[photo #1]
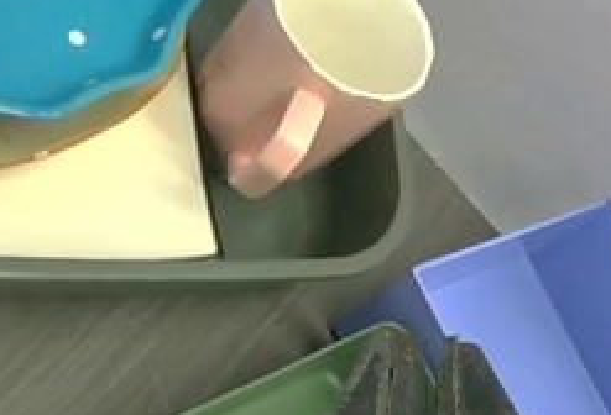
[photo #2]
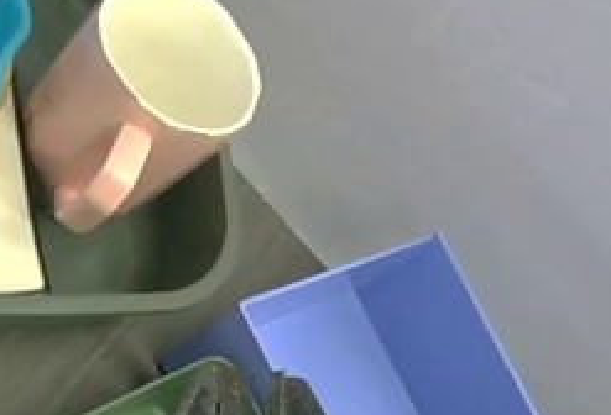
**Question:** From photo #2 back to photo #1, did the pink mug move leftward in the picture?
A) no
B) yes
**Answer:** A

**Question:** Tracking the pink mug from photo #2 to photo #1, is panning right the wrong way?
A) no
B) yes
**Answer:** A

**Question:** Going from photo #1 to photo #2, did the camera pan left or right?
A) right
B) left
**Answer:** A

